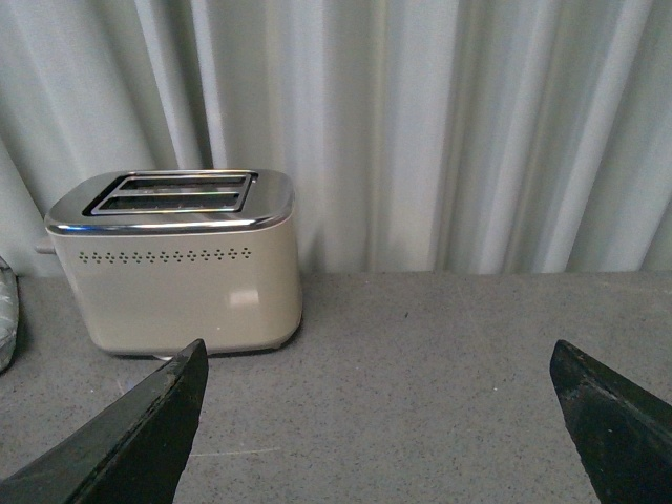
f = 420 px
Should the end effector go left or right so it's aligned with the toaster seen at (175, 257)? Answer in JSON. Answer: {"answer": "left"}
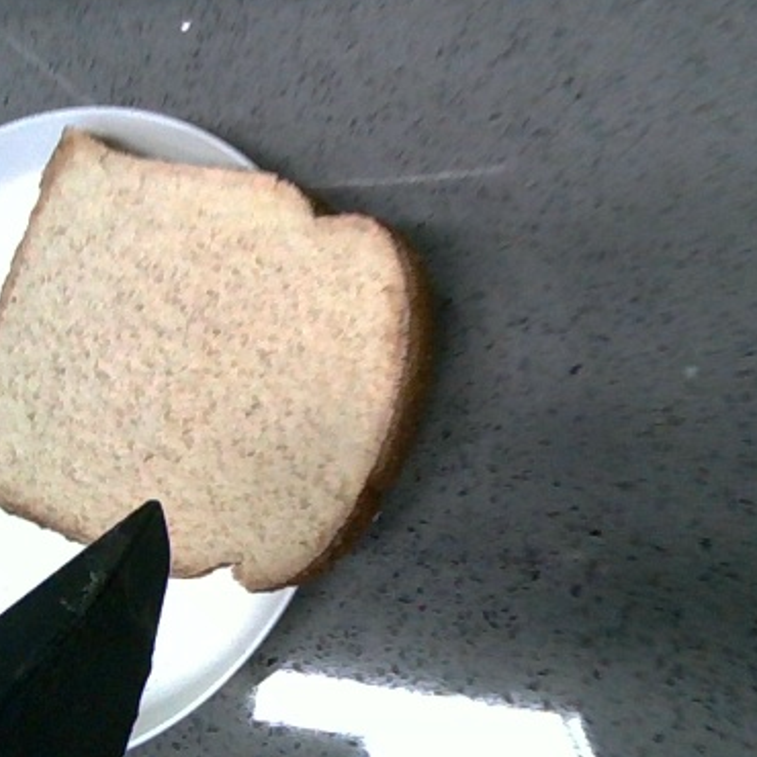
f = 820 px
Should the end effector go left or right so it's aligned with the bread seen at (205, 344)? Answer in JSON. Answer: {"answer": "left"}
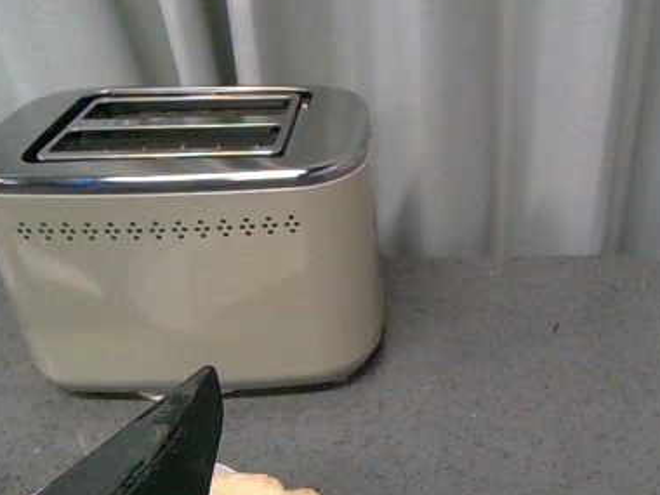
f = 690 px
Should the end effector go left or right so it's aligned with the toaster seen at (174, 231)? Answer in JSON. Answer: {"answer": "left"}
